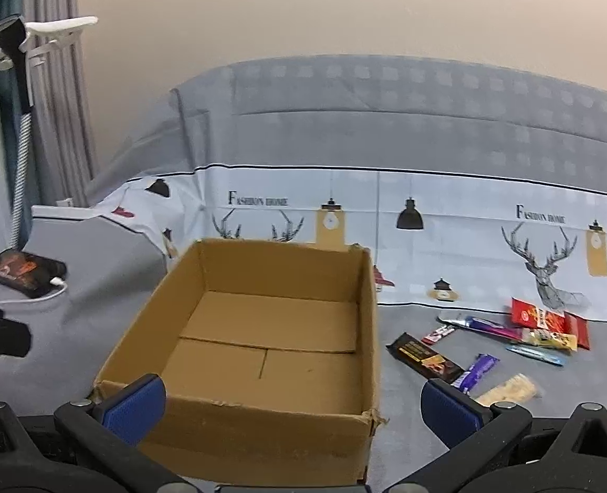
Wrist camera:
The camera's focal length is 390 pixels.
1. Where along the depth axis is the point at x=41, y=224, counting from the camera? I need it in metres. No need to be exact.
0.60
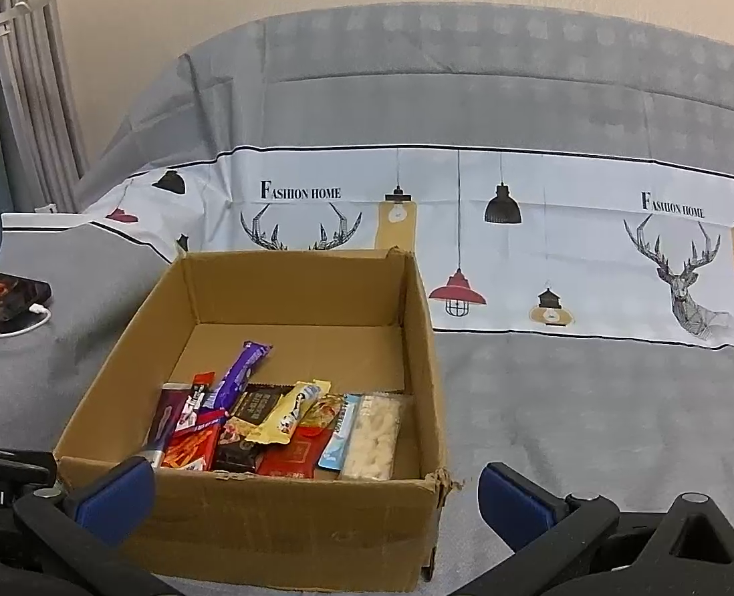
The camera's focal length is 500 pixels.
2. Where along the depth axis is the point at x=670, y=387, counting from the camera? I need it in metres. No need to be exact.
0.53
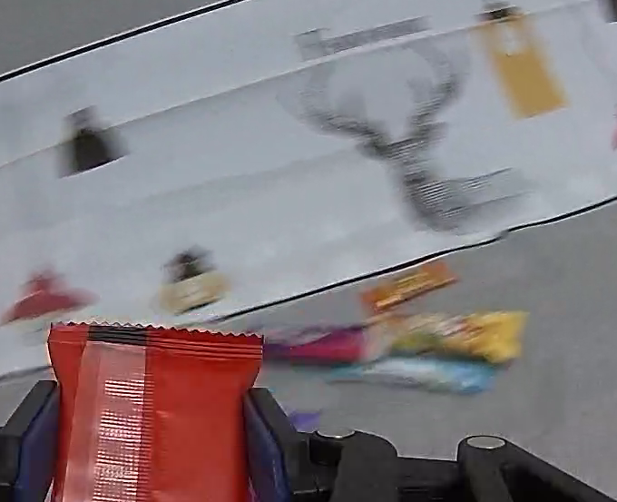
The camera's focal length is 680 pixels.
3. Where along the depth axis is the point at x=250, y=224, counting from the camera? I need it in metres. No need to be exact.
0.61
